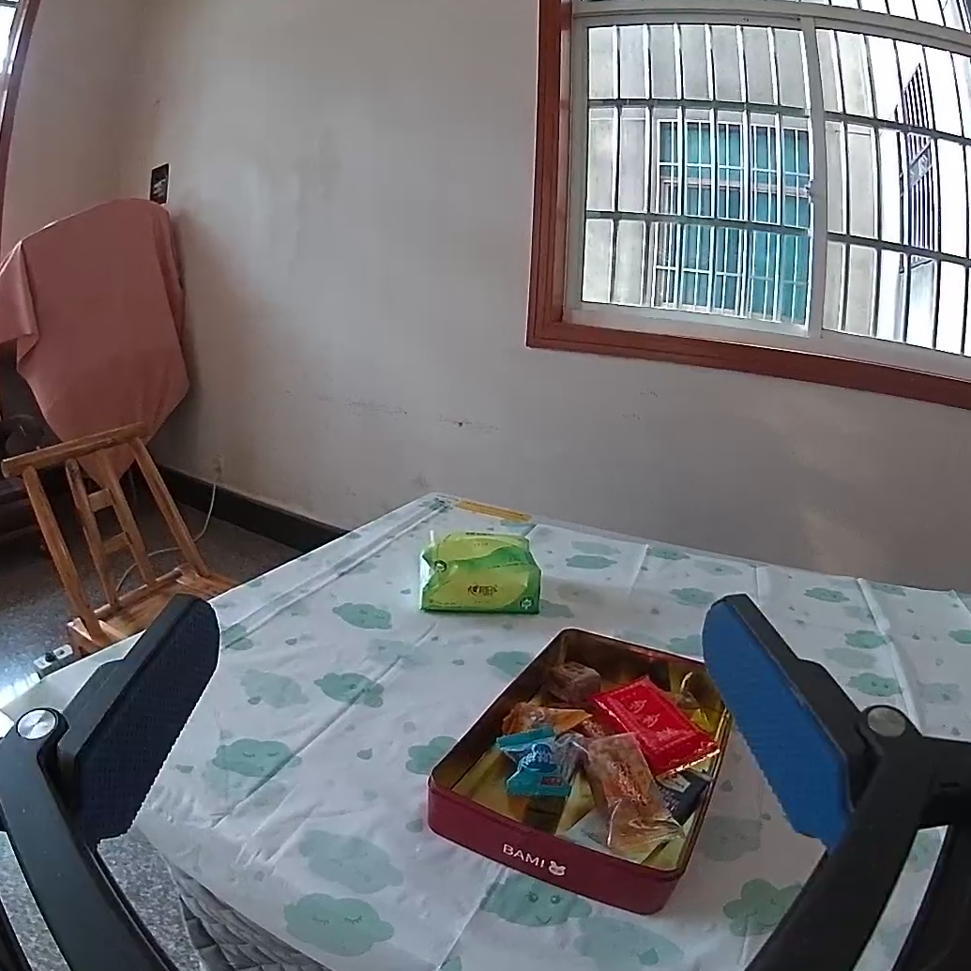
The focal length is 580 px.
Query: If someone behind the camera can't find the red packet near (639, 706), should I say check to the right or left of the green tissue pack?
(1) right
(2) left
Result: (1) right
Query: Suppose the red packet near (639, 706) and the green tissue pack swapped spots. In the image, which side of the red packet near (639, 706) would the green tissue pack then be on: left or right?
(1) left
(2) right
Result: (2) right
